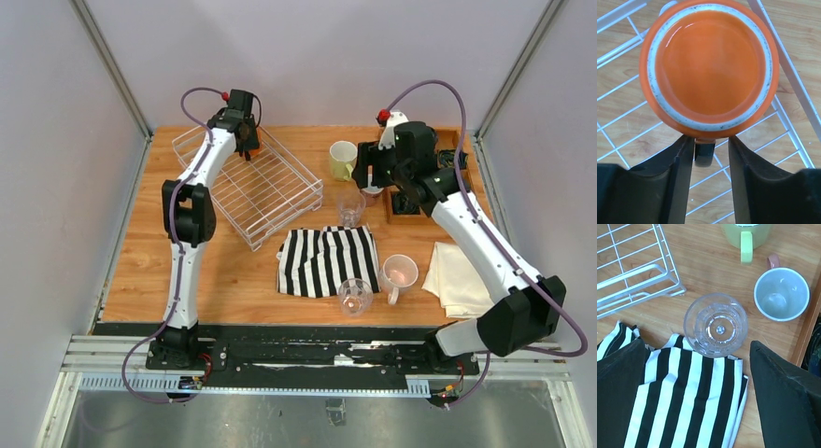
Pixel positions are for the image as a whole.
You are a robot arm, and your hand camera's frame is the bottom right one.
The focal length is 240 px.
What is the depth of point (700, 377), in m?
0.380
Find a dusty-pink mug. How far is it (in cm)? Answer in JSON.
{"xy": [781, 294], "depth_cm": 37.6}
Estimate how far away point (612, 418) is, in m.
0.100
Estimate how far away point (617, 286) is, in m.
0.438
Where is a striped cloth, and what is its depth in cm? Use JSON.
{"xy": [687, 403], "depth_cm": 38.1}
